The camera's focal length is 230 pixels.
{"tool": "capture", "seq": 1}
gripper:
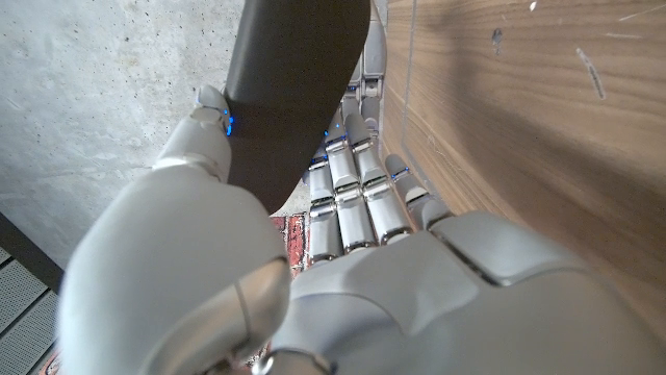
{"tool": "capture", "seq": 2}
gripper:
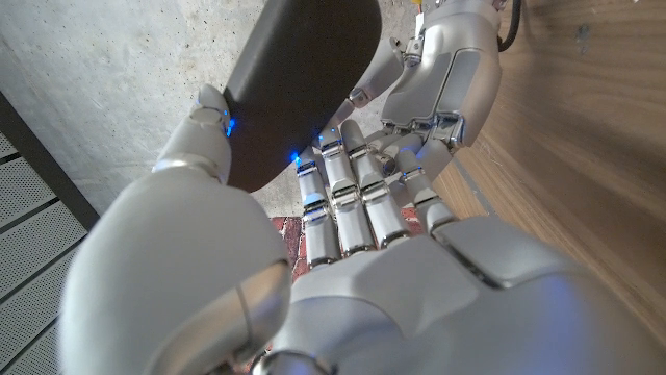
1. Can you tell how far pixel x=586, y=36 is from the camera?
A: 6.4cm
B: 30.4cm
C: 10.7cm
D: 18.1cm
D: 18.1cm
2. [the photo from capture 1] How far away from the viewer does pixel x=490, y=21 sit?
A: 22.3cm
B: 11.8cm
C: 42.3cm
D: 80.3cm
A: 22.3cm
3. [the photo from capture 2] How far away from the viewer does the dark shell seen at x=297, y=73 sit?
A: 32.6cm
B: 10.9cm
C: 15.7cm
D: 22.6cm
B: 10.9cm
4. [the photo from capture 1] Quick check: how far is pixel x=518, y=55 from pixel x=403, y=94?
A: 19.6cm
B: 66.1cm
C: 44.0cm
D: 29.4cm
D: 29.4cm
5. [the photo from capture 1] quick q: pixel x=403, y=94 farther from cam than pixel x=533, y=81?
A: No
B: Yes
B: Yes
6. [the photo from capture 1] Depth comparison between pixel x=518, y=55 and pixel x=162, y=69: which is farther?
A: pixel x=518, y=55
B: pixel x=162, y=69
B: pixel x=162, y=69
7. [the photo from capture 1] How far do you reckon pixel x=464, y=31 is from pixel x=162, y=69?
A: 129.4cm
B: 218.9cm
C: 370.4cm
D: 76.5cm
D: 76.5cm
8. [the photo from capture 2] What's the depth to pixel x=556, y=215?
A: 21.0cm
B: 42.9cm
A: 21.0cm
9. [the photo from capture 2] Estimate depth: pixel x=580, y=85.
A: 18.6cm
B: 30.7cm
A: 18.6cm
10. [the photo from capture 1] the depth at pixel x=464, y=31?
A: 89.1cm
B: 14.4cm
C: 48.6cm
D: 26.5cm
D: 26.5cm
